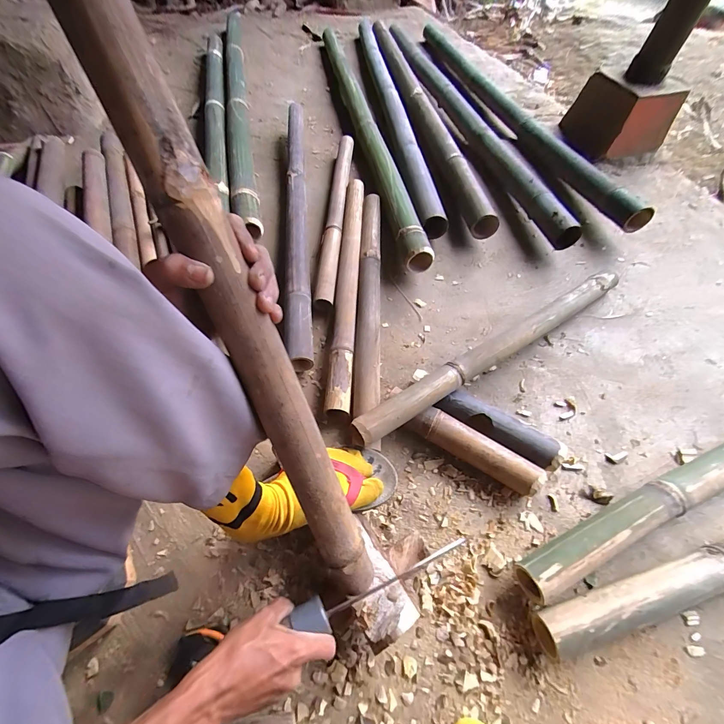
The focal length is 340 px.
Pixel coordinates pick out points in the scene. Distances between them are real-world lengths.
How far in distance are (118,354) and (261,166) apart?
1.118m

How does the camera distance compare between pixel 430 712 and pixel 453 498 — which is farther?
pixel 453 498

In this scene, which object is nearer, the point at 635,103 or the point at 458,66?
the point at 635,103

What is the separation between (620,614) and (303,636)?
0.398 m

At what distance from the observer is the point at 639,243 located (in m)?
0.815

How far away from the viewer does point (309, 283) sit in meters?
0.737

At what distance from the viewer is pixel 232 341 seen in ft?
0.926

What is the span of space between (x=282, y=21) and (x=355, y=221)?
2.008 meters

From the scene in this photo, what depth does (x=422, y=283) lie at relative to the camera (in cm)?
78.3

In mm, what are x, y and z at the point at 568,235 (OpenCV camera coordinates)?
(456, -278, 755)

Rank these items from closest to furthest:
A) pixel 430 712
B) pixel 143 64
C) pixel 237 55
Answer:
pixel 143 64 < pixel 430 712 < pixel 237 55

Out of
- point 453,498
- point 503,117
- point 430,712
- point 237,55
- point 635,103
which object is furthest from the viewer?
point 237,55

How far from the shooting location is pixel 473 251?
0.830 meters

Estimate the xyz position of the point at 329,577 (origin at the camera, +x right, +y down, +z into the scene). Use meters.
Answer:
(-0.048, 0.317, 0.505)

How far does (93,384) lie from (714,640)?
0.775m

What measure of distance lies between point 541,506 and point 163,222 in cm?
62.8

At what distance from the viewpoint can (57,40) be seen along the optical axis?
41.85 inches

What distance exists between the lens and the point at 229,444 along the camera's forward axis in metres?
0.304

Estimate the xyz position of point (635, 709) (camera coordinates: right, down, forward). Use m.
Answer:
(0.344, 0.437, 0.432)

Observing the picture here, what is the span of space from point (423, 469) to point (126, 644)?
47.3cm

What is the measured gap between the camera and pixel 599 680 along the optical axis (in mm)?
445

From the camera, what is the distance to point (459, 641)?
0.463 m

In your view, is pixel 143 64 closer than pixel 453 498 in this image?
Yes
